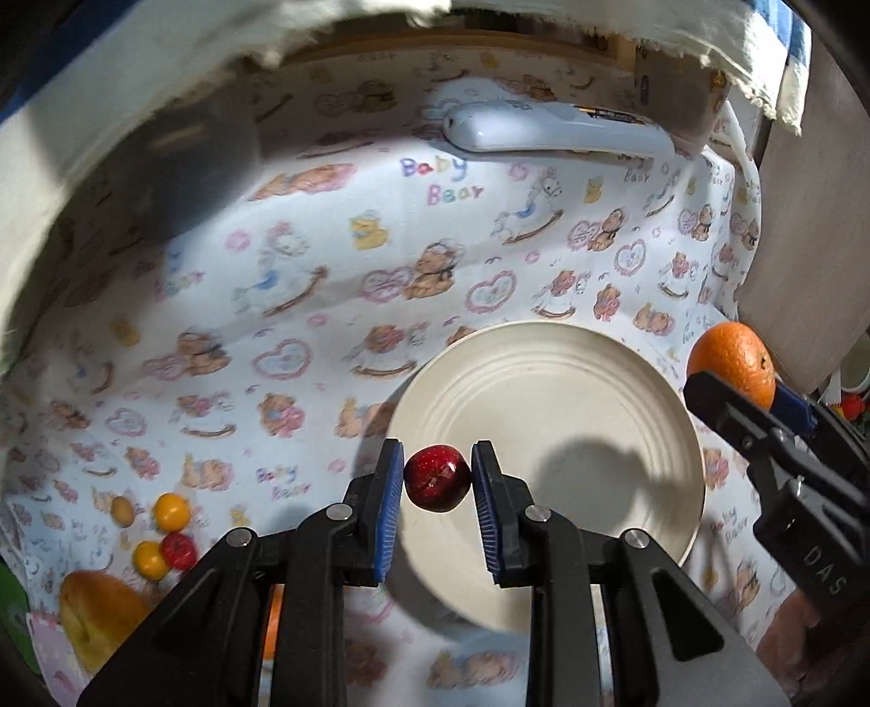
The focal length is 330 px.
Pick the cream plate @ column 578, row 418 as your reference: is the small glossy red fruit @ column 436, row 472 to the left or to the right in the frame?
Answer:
Left.
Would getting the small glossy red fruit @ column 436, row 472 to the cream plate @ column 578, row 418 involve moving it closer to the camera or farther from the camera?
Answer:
Farther.
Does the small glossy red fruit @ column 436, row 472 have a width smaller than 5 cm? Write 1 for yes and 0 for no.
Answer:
1
